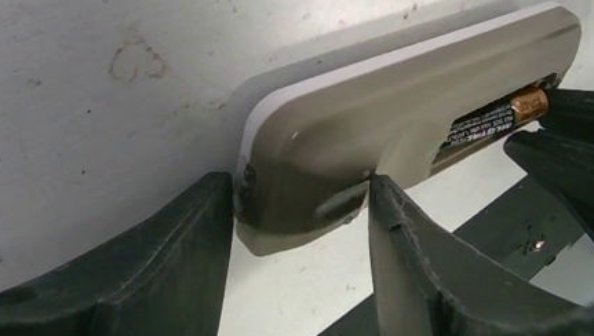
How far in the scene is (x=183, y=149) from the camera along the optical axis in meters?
0.139

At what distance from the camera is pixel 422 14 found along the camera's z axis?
171 millimetres

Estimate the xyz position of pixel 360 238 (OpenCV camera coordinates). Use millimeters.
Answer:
(23, 25, 219)

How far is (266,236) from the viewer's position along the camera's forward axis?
0.151 metres

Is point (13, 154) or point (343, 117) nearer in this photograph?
point (13, 154)

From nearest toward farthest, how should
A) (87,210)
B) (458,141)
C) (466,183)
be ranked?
1. (87,210)
2. (458,141)
3. (466,183)

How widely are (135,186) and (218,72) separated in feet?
0.104

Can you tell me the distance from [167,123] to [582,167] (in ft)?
0.379

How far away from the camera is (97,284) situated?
0.266ft

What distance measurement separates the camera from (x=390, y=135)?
15.4cm

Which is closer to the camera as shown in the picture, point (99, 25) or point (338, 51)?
point (99, 25)

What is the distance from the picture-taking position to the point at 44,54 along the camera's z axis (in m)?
0.105

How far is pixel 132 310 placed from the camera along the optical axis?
0.074 meters

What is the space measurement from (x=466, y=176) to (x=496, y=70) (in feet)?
0.298

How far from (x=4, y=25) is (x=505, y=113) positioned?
0.463 feet

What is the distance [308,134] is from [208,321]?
45 millimetres

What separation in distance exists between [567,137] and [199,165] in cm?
12.2

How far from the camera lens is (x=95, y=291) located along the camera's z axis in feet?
0.258

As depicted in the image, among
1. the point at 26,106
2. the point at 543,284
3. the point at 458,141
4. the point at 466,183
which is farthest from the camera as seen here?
the point at 543,284

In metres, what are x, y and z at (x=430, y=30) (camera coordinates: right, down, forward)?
(0.041, -0.042, 0.178)

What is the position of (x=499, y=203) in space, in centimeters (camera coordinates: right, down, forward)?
(10.1, 1.7, 29.7)

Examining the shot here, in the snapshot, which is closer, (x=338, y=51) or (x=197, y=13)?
(x=197, y=13)

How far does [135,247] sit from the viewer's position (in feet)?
0.317
